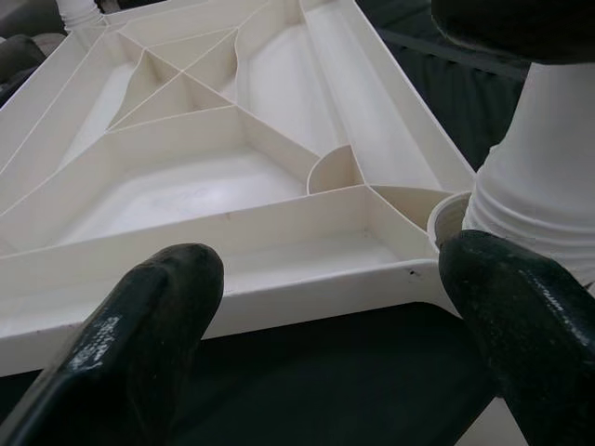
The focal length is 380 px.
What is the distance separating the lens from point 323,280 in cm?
14.9

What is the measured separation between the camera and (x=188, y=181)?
0.243m

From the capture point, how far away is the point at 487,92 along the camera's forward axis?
280 mm

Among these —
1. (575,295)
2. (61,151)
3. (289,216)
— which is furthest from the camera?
(61,151)

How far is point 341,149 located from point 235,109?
0.283 feet

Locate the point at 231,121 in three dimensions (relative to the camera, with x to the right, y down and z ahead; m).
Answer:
(-0.051, -0.065, 0.253)

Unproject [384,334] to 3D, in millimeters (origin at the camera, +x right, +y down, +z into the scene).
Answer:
(33, 49, 160)

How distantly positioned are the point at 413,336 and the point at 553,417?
0.320 ft

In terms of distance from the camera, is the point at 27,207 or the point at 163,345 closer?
the point at 163,345

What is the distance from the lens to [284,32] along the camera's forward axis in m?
0.392

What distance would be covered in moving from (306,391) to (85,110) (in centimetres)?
30.8

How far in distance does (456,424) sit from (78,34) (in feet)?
1.546

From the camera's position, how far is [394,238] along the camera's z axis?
0.582ft

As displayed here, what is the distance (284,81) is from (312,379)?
24.7 centimetres

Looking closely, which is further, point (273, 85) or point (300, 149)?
point (273, 85)

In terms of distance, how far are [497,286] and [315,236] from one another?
0.418 feet

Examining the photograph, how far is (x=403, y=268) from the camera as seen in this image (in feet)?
0.485

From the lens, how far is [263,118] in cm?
28.2

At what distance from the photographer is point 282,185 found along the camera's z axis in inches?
8.95

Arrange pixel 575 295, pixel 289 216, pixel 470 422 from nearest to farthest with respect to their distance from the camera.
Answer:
pixel 575 295 → pixel 470 422 → pixel 289 216

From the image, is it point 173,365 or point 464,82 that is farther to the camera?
point 464,82

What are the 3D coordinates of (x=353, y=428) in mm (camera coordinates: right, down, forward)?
(17, 80, 142)

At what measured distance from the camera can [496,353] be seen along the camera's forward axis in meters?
0.074
